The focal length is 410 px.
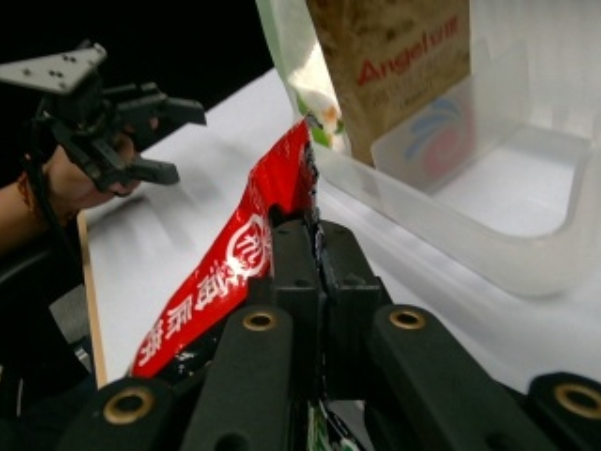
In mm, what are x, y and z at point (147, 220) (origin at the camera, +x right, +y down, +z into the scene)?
(-161, -5, 421)

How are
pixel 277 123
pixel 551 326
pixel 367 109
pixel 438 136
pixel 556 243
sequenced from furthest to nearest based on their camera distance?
pixel 277 123, pixel 438 136, pixel 367 109, pixel 551 326, pixel 556 243

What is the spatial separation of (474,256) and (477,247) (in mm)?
13

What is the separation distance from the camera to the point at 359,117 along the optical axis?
0.235 meters

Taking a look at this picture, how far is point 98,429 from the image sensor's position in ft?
0.164

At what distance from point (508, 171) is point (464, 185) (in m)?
0.027

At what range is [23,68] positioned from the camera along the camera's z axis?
326mm

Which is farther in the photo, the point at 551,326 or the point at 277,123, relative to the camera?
the point at 277,123

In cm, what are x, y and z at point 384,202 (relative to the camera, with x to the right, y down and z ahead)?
(5.2, -1.5, 26.1)

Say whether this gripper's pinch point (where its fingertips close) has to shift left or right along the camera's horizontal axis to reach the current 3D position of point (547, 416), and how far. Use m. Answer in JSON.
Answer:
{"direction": "right", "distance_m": 0.030}

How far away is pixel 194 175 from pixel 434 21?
307 mm

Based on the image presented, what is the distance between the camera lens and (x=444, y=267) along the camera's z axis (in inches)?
9.37

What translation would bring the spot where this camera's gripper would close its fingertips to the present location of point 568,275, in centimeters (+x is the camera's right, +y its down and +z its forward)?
(11.8, 1.6, 7.7)

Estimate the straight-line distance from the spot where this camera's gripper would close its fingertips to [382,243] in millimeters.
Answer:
166

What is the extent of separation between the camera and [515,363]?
7.33 inches

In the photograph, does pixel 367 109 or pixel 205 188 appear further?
pixel 205 188

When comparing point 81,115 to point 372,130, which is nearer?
point 372,130

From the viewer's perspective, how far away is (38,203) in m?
0.423

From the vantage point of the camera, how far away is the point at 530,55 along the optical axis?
0.881ft

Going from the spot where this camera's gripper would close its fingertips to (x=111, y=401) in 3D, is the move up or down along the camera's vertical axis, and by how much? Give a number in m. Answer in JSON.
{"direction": "down", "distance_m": 0.018}

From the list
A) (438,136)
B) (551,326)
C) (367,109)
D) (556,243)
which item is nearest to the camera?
(556,243)

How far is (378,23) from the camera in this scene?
204mm

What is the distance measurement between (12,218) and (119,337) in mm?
257

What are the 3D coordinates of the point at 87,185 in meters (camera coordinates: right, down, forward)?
(-0.226, -0.043, 0.418)

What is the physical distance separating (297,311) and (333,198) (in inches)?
9.91

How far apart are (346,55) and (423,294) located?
0.440 ft

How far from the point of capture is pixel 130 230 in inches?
16.50
